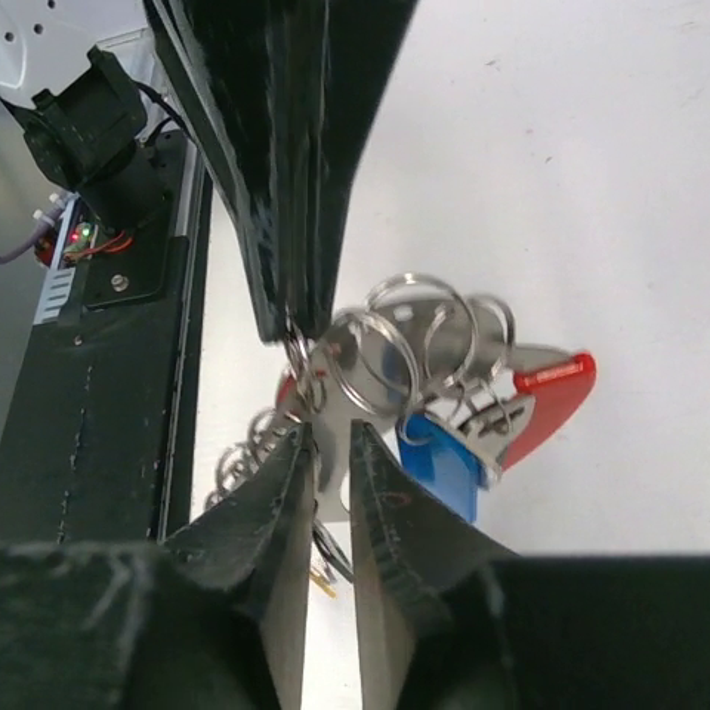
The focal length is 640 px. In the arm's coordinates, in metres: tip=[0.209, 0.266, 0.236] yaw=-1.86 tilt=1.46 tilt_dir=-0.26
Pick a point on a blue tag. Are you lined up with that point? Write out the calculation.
Blue tag: at (438, 462)
Going straight down, the gripper lands at: (331, 437)
Gap right in the image ~ 0.025 m
Gap up in the image ~ -0.005 m
Image right, in the arm's axes = (cos(yaw), sin(yaw)) = (cos(-1.86), sin(-1.86)) = (-0.285, -0.958)
Image up, in the arm's axes = (-sin(yaw), cos(yaw)) = (0.958, -0.285)
Move = gap right * image right + gap up * image up = 0.025 * (-0.285, -0.958) + (-0.005) * (0.958, -0.285) = (-0.012, -0.023) m
Goal = tip + move = (0.209, 0.266) + (-0.012, -0.023) = (0.197, 0.243) m
Distance to move = sqrt((-0.012)**2 + (-0.023)**2) = 0.026 m
Lined up (within 0.02 m)? 0.026 >= 0.02, so no
